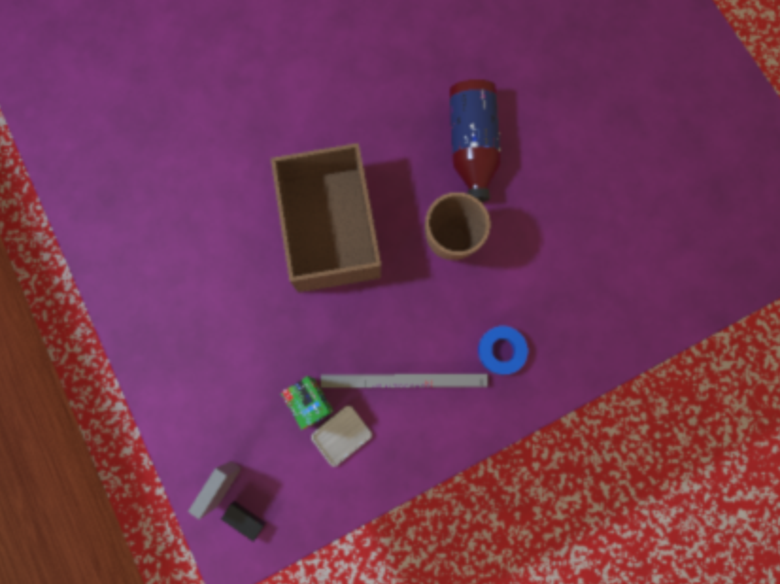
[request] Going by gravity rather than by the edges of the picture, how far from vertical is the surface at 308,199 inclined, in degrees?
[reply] 90 deg
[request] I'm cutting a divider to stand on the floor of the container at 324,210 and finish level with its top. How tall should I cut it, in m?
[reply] 0.10 meters
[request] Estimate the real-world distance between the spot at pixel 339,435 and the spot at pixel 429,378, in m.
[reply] 0.14 meters
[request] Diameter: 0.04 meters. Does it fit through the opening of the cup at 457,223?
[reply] yes
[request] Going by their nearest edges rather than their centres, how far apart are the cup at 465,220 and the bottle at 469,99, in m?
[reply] 0.02 meters
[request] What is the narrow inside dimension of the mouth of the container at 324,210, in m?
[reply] 0.11 meters
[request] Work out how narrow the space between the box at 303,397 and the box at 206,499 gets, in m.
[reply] 0.10 meters
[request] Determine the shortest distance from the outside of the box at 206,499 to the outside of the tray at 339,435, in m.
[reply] 0.10 meters
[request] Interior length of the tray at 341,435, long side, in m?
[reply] 0.06 meters
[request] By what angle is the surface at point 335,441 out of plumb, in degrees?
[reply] 90 deg
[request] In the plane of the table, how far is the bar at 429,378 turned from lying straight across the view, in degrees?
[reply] 1 deg
